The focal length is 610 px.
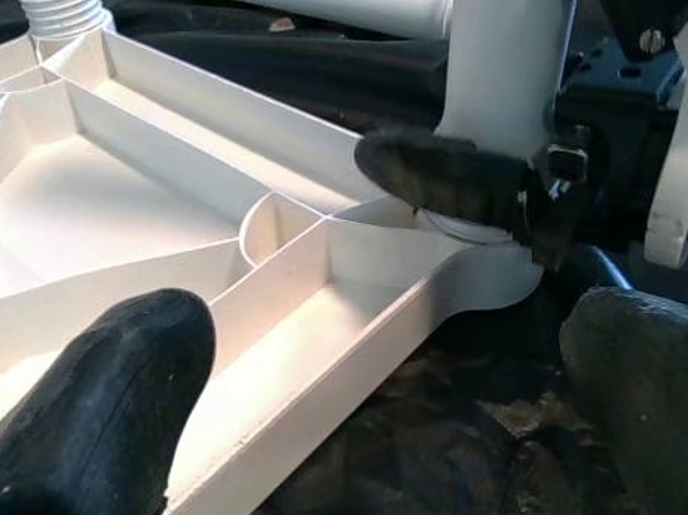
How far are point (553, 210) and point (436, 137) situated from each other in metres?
0.04

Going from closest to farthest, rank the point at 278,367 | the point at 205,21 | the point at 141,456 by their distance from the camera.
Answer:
the point at 141,456 → the point at 278,367 → the point at 205,21

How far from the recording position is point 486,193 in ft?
0.59

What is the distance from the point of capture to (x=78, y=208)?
0.910 ft

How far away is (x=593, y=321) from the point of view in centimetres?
9.3

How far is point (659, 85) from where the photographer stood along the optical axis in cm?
15.5

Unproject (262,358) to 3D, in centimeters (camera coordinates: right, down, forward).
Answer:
(-2.8, 3.5, 20.4)

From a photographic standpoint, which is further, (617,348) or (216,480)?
(216,480)

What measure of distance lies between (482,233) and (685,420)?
5.01 inches

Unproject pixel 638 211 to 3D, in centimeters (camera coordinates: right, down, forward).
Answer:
(8.1, -1.3, 16.6)

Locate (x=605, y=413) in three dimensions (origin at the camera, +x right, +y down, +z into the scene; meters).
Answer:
(0.040, 0.024, 0.090)

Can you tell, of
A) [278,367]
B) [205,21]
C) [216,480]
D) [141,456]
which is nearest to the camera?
[141,456]

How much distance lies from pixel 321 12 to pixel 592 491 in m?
0.35

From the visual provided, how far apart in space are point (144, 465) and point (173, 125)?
0.936 feet

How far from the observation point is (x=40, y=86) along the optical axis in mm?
349

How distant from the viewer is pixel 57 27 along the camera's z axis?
36.1 centimetres

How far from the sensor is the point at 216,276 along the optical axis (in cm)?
22.1

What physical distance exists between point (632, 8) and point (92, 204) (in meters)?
0.23

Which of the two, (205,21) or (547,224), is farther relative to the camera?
(205,21)

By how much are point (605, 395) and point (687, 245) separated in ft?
0.30

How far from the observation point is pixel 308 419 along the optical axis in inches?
6.59

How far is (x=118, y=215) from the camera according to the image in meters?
0.27
